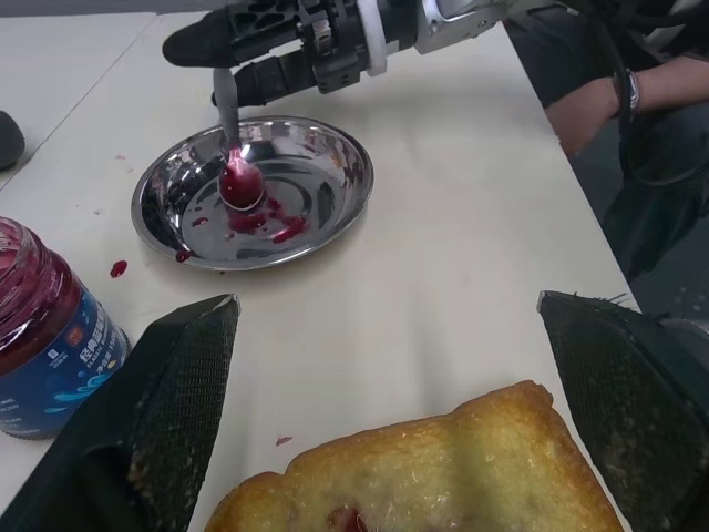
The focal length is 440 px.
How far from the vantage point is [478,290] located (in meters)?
0.22

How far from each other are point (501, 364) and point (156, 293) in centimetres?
17.9

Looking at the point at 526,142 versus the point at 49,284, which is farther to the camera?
the point at 526,142

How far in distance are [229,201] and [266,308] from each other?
8.3 cm

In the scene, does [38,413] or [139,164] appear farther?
[139,164]

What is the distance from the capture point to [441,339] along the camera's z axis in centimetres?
20.6

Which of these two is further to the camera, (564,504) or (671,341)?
(564,504)

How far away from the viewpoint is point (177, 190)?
0.907 feet

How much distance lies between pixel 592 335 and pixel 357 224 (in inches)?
7.52

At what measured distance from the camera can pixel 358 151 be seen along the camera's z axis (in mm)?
269

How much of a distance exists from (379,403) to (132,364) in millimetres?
135

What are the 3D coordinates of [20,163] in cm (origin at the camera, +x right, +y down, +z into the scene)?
(-25.5, -8.3, 33.3)

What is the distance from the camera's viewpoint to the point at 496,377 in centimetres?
19.1

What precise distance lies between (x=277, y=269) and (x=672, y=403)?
0.20 meters

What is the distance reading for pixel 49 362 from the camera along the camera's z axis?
0.16m

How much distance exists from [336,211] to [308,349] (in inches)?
3.53

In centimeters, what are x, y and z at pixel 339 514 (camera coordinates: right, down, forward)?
(-0.5, 8.1, 14.5)

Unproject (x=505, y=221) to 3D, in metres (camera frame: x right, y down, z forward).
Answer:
(0.088, -0.029, 0.256)

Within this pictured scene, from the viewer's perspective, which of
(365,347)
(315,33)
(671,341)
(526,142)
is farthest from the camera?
(526,142)

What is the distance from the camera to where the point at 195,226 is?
10.51 inches

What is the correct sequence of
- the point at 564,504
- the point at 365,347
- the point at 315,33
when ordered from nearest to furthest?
the point at 564,504
the point at 365,347
the point at 315,33

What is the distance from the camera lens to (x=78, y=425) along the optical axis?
0.06 meters

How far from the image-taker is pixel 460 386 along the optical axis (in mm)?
190
